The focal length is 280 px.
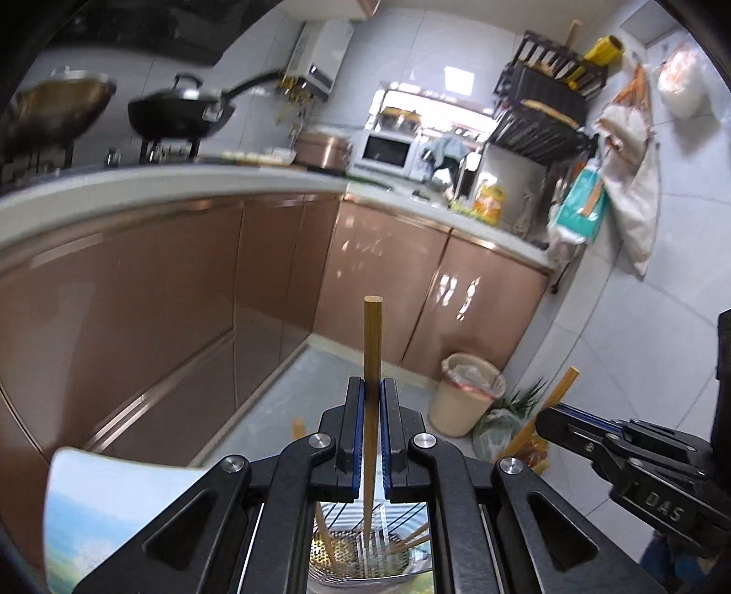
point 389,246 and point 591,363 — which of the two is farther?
point 389,246

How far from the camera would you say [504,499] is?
0.173 feet

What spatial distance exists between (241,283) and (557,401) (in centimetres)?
65.4

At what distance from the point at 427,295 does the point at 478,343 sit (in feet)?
1.00

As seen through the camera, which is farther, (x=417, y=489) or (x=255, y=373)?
(x=255, y=373)

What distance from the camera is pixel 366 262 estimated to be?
1.12m

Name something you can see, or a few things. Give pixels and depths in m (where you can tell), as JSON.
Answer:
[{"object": "wooden chopstick", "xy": [373, 338], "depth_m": 0.112}, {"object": "bin", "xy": [466, 393], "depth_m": 0.933}, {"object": "metal wire utensil holder", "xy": [366, 555]}]

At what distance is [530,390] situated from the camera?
94.4 centimetres

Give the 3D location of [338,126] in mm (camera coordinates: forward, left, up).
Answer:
(1385, 191, 1081)

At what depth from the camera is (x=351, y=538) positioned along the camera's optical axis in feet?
0.85

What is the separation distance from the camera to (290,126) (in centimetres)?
128.9

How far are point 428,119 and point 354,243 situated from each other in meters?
1.04

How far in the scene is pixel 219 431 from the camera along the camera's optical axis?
0.70 meters

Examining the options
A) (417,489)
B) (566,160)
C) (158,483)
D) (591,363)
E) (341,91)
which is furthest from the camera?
(341,91)

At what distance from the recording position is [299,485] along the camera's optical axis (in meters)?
0.06

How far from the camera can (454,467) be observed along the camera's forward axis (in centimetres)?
6.6

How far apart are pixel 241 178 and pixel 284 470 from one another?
54.5 centimetres

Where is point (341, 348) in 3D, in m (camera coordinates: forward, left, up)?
(1.314, 0.138, -0.174)
